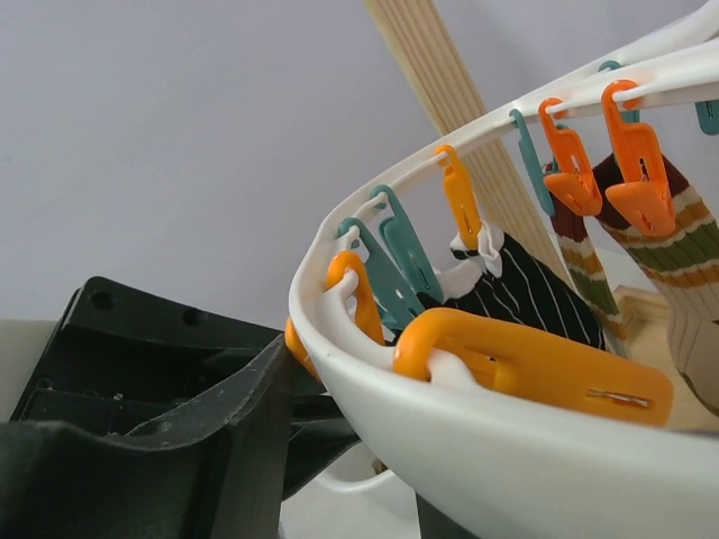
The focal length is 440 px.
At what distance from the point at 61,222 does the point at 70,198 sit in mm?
40

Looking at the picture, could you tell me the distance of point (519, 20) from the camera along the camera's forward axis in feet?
1.797

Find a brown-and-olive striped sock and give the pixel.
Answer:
(691, 252)

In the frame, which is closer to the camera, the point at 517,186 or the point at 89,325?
the point at 89,325

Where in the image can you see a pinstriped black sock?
(527,286)

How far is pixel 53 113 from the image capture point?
60.1 cm

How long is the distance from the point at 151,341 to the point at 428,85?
0.318 meters

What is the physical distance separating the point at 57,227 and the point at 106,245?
67 mm

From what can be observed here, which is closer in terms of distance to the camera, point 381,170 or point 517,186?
point 517,186

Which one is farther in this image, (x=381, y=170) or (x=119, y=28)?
(x=381, y=170)

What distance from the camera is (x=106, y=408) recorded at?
14.2cm

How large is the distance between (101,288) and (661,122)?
575mm

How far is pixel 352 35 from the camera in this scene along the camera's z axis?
702 millimetres

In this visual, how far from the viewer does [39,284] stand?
65.7cm

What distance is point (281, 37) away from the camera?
667 mm

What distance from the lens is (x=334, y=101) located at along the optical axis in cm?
72.4

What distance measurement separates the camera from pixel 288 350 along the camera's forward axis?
0.422 feet

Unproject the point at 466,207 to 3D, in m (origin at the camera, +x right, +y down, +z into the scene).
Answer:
(0.055, -0.034, 0.224)

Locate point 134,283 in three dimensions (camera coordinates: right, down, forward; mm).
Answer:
(-362, 17, 703)
